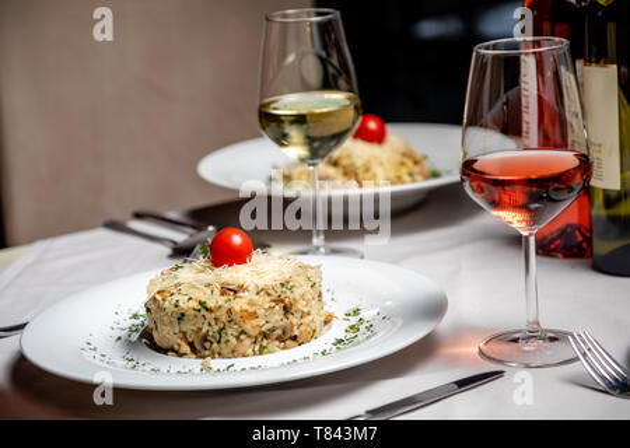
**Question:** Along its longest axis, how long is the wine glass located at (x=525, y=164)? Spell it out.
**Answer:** one hundred ninety-eight millimetres

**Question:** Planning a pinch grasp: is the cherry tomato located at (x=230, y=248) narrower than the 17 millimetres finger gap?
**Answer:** no

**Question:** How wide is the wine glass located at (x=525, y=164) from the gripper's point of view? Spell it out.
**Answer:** seventy-eight millimetres

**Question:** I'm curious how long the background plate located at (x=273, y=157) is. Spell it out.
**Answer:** two hundred sixty-one millimetres

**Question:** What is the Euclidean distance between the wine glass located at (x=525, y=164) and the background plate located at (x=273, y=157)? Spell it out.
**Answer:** five hundred forty millimetres

